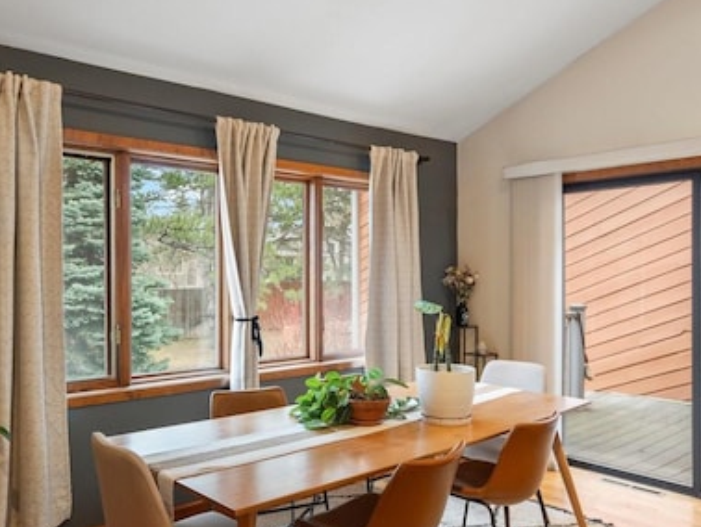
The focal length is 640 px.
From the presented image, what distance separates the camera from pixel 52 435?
2784 millimetres

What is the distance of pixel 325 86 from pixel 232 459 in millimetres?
2513

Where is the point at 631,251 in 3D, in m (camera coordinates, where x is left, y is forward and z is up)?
(-1.81, 4.36, 0.07)

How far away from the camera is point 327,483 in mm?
1881

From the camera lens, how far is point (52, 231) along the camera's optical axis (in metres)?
2.83

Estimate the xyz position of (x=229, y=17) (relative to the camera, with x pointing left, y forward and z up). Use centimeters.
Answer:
(59, 310, 118)

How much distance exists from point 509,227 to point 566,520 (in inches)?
82.6

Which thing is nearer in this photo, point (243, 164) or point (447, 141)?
point (243, 164)

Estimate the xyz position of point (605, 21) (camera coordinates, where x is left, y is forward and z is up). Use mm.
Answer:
(-1561, 4184, 1491)

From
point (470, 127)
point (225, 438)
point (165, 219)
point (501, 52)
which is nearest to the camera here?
point (225, 438)

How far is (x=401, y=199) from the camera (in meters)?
4.54

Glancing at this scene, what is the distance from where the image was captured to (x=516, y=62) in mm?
4319

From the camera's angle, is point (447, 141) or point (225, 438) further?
point (447, 141)

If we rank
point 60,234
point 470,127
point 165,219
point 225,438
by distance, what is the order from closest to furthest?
point 225,438 < point 60,234 < point 165,219 < point 470,127

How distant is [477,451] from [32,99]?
269cm

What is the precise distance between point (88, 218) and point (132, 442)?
135 cm

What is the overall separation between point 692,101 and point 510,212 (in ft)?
4.26

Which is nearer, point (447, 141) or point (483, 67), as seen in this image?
point (483, 67)

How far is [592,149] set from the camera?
4.40m

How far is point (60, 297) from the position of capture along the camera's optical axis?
9.29ft

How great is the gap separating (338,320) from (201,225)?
1.29 meters

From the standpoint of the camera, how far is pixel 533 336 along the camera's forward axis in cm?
461

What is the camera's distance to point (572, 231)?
4.62 m
